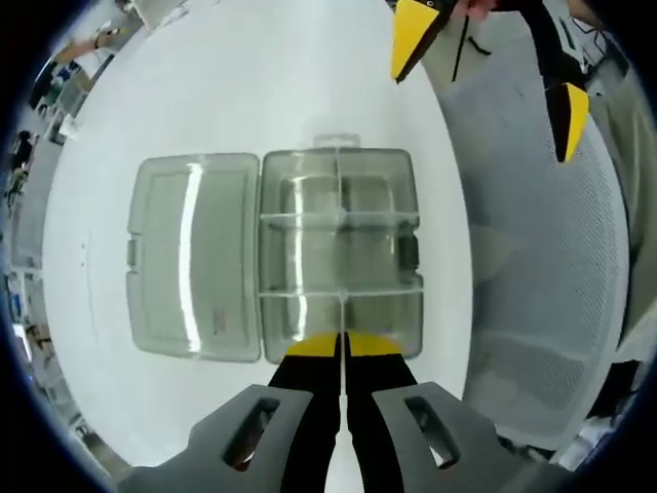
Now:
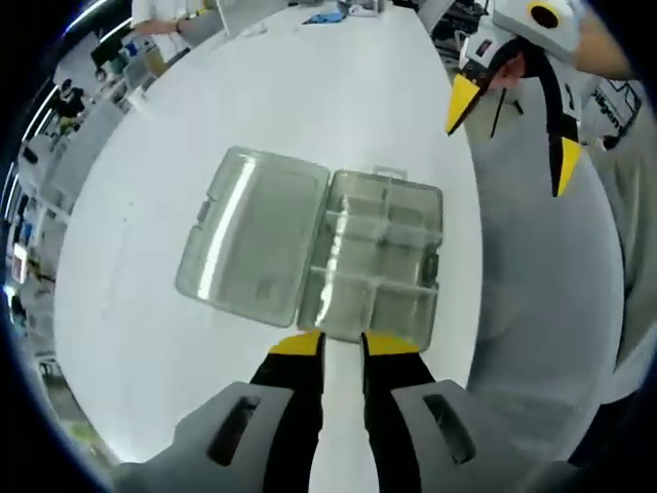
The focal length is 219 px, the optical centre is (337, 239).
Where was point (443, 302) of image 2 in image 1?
[430, 280]
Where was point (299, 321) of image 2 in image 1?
[267, 353]
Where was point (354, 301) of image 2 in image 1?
[325, 305]
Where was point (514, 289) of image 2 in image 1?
[507, 251]
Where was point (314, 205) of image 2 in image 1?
[249, 204]
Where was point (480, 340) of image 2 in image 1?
[476, 311]
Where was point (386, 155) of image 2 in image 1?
[331, 116]
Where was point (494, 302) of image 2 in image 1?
[486, 268]
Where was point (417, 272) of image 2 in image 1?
[392, 255]
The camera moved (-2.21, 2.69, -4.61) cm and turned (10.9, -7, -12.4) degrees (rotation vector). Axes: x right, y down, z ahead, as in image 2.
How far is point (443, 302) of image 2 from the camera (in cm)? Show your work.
Same point in image 1: (430, 280)
Lens distortion: too large to triangulate
Depth ≈ 21.7 cm
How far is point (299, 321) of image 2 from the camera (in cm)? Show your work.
Same point in image 1: (267, 353)
Lens distortion: too large to triangulate
Depth ≈ 17.4 cm
